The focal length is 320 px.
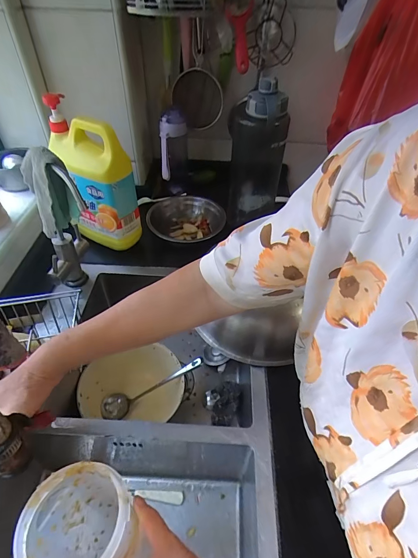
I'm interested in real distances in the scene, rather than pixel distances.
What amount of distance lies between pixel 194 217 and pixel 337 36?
479mm

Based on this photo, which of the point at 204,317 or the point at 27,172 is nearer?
the point at 204,317

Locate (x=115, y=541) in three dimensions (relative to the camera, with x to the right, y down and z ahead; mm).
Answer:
(-74, 207, 251)

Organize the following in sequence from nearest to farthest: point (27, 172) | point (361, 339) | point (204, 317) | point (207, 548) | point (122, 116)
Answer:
point (361, 339)
point (204, 317)
point (27, 172)
point (207, 548)
point (122, 116)

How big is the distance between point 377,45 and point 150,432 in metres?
0.861

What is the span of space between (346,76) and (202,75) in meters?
0.333

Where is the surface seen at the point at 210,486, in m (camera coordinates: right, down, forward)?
(0.003, 0.385, 0.594)

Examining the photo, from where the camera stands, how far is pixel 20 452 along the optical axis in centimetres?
21.6

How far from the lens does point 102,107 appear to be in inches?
36.84

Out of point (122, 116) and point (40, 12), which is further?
point (122, 116)

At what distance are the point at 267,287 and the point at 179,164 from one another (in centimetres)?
74.1

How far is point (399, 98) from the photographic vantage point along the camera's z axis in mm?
661

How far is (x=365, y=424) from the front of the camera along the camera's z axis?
0.943 ft

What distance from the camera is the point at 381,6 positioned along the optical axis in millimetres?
626

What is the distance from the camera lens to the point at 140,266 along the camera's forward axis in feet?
2.317

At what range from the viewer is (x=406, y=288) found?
231mm

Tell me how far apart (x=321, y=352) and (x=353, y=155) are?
182 mm

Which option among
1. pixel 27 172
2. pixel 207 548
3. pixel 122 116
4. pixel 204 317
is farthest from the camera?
pixel 122 116

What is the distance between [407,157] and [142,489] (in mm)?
650

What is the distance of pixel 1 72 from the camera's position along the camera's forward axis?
0.730 meters

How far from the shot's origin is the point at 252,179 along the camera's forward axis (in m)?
0.826

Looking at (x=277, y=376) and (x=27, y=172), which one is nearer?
(x=27, y=172)

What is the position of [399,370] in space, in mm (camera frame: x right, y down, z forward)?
(155, 74, 261)
